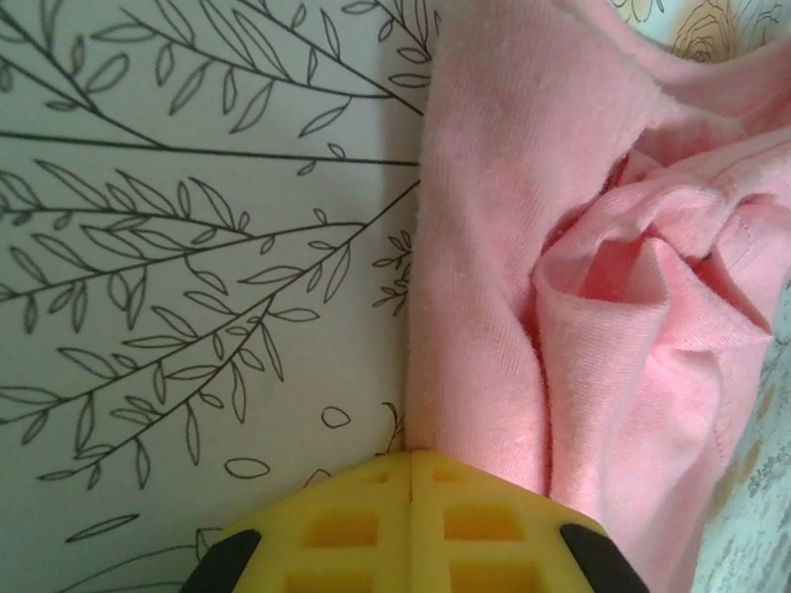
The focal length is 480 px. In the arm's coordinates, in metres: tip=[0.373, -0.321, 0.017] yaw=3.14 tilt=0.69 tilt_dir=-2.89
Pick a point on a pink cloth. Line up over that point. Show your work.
Pink cloth: at (494, 247)
Spot straight below the gripper: (407, 472)
Error right in the image ≈ 0.007 m
Error up in the image ≈ 0.046 m
Image right, in the arm's axes = (cos(yaw), sin(yaw)) = (cos(3.14), sin(3.14)) = (-1.000, 0.002)
Image up, in the arm's axes = (-sin(yaw), cos(yaw)) = (-0.002, -1.000)
Move = error right × image right + error up × image up = 0.007 × (-1.000, 0.002) + 0.046 × (-0.002, -1.000) = (-0.007, -0.046) m
New position = tip + move = (0.373, -0.321) + (-0.007, -0.046) = (0.366, -0.367) m
Distance to move = √((-0.007)² + (-0.046)²) = 0.047 m
Lined up to begin with (within 0.02 m)? 0.047 ≥ 0.02, so no
